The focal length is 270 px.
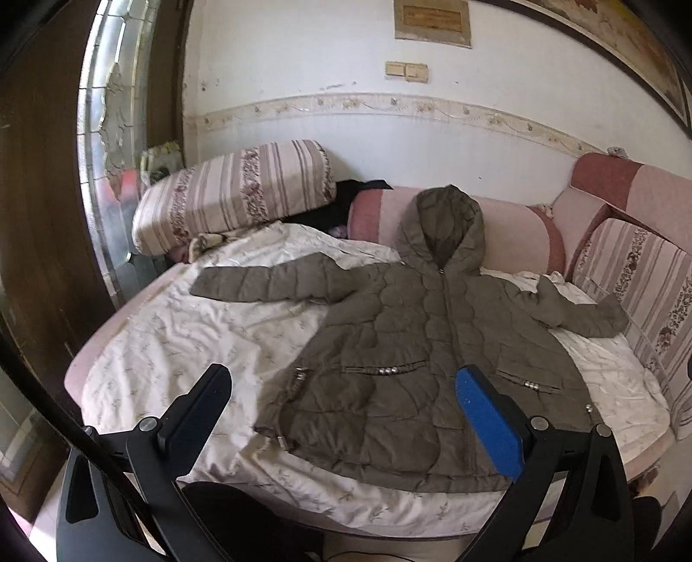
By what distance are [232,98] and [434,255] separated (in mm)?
1162

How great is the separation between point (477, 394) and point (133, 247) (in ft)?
4.091

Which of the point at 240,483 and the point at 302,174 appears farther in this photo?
the point at 302,174

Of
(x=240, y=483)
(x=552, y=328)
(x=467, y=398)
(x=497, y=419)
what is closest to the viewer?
(x=497, y=419)

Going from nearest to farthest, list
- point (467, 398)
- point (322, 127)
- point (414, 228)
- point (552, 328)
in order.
point (467, 398) < point (552, 328) < point (414, 228) < point (322, 127)

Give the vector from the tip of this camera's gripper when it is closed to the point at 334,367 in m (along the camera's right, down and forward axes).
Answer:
(-0.015, 0.088, 0.275)

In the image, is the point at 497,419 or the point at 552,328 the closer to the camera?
the point at 497,419

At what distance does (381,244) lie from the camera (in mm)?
854

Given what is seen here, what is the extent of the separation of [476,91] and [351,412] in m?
1.206

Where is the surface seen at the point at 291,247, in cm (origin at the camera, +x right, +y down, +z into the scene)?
(-17.0, -13.5, 84.0)

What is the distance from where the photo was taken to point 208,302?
583 millimetres

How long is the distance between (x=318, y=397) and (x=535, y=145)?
125.9 centimetres

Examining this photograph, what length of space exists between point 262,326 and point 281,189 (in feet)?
1.635

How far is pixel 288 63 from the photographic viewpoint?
0.845m

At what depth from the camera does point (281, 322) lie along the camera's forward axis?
1.751ft

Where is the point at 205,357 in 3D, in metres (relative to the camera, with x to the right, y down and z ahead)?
(-0.254, 0.125, 0.428)

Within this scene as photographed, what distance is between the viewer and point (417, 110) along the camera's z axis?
875 mm

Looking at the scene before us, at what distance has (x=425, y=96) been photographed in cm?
83.7

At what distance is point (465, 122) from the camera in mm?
853

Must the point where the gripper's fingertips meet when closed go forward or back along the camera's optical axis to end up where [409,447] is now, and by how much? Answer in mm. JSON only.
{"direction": "forward", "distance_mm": 137}

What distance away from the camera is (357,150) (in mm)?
1004

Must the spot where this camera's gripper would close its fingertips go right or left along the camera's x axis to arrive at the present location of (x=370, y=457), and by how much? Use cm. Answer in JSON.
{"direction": "right", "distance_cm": 3.0}

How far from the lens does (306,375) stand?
37.7 cm

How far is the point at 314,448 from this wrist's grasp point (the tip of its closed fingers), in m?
0.210

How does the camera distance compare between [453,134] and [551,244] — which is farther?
[453,134]

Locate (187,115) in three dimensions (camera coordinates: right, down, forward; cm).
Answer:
(-78.9, -87.1, 95.2)

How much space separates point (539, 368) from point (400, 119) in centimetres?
99.8
